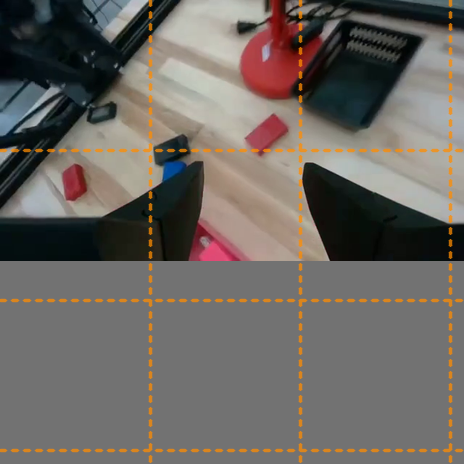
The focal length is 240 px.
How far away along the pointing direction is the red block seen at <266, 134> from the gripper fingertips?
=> 23.7 centimetres
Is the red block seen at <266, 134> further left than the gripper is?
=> No
